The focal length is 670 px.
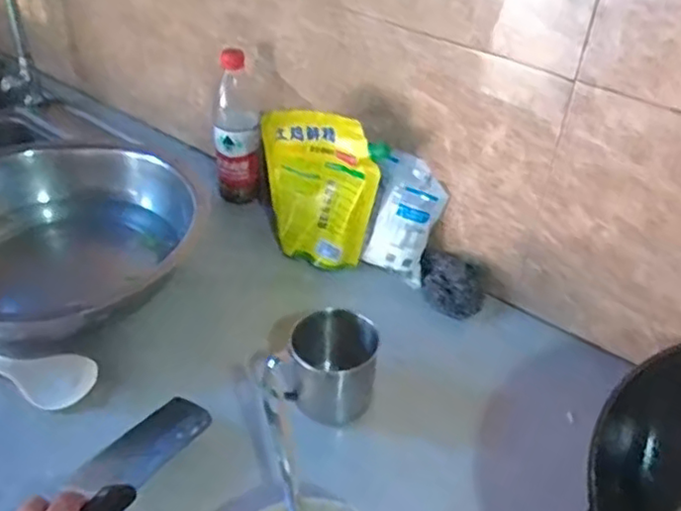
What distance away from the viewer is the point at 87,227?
37.70 inches

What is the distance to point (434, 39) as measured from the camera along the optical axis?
74.0 centimetres

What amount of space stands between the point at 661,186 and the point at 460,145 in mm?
228

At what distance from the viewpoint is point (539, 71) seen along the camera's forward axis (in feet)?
2.243

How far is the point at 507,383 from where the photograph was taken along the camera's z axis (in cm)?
74.1

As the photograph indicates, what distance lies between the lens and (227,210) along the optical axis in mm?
1011

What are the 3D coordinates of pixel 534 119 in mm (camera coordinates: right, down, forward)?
(208, -146, 712)

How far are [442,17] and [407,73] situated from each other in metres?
0.083

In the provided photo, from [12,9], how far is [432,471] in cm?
97.9

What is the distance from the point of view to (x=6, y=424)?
2.280 ft

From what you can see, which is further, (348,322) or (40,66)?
(40,66)

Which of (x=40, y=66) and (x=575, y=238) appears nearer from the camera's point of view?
(x=575, y=238)

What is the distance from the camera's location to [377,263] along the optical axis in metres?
0.873

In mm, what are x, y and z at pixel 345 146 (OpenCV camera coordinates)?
(7, -132, 808)

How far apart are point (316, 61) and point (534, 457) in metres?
0.543

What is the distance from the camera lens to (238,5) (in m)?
0.925

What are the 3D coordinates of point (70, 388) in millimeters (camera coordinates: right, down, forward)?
(-289, 143, 729)

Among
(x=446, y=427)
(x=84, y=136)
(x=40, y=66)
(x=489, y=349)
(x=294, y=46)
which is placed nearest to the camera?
(x=446, y=427)

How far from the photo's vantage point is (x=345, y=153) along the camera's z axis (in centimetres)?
81.7

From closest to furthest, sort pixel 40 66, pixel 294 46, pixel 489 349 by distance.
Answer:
pixel 489 349 → pixel 294 46 → pixel 40 66

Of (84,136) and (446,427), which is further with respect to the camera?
(84,136)

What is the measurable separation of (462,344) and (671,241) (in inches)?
10.12

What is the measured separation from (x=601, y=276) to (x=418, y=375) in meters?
0.235
